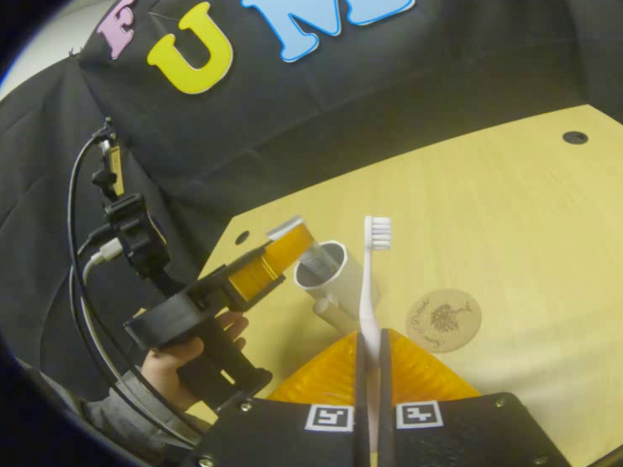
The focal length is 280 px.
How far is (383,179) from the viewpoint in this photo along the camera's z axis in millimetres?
529

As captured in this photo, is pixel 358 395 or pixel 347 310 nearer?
pixel 358 395

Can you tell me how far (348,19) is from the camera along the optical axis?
0.388 meters

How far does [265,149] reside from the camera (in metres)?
0.748

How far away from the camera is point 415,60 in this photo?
0.413 metres

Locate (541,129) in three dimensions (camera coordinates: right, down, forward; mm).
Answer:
(441, -235, 350)

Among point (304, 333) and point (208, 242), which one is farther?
point (208, 242)

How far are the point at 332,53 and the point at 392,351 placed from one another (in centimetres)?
62.0

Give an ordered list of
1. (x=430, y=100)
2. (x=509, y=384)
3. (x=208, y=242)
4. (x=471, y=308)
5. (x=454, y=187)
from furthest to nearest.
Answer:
(x=208, y=242) > (x=430, y=100) > (x=454, y=187) > (x=471, y=308) > (x=509, y=384)

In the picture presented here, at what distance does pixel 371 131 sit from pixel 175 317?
0.598 meters

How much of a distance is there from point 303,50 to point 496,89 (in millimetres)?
438

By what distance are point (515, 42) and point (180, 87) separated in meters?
0.906

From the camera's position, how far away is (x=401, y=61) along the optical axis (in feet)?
1.398

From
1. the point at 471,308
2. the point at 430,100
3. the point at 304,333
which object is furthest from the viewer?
the point at 430,100

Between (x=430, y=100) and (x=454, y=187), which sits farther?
(x=430, y=100)

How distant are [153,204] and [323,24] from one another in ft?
3.263

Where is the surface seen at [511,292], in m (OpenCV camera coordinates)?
(0.199, 0.074, 0.215)

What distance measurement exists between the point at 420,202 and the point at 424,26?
0.409 meters

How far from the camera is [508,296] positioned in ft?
0.704

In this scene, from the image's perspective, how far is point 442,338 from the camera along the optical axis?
0.225m

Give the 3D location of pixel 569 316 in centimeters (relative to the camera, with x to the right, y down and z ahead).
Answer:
(23.1, 9.6, 15.3)

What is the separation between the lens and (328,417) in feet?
0.219

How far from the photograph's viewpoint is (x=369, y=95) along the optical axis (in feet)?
1.706
